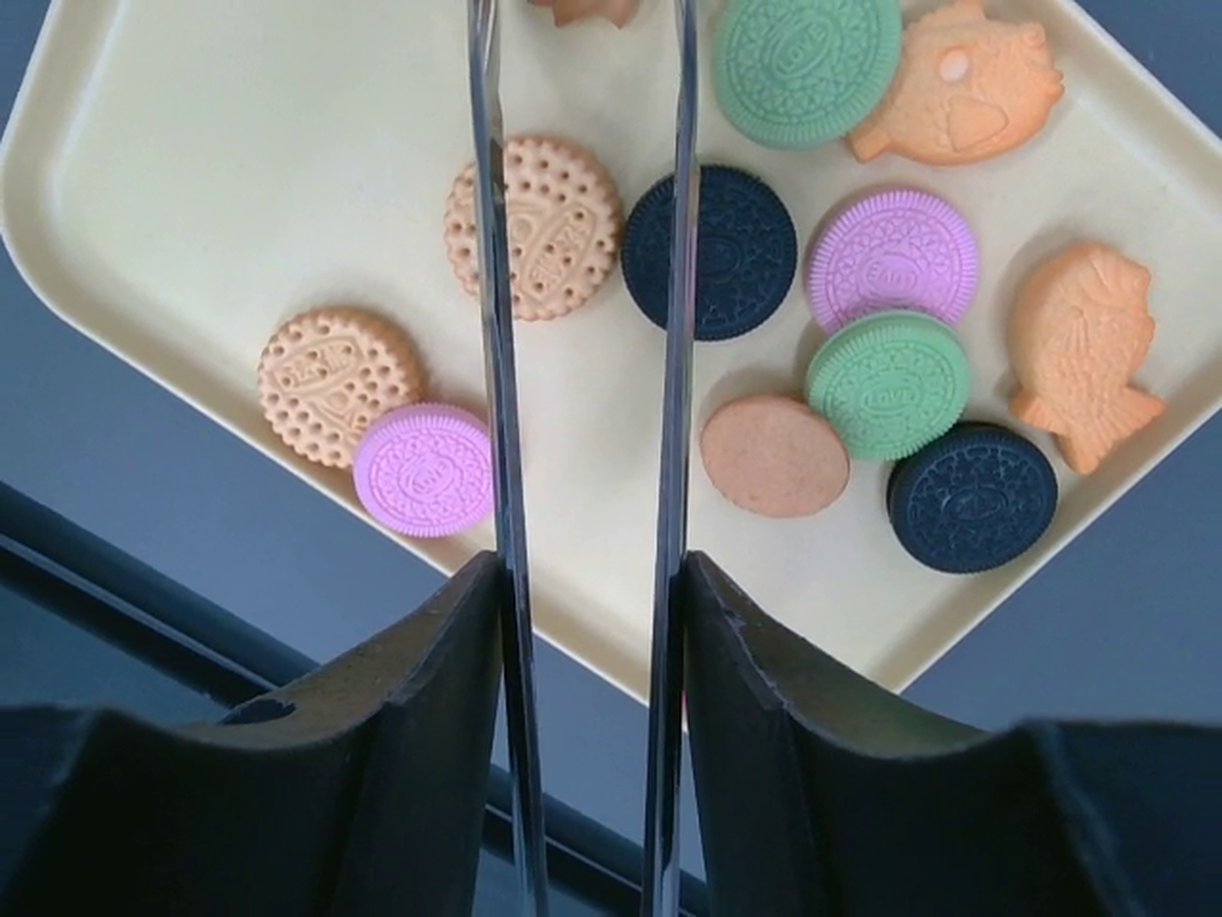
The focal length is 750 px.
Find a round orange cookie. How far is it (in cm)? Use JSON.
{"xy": [337, 367], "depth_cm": 21.7}
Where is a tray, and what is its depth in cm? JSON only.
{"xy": [226, 167], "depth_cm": 20.8}
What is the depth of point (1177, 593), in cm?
23.6
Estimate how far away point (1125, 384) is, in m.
0.20
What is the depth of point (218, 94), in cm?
20.1
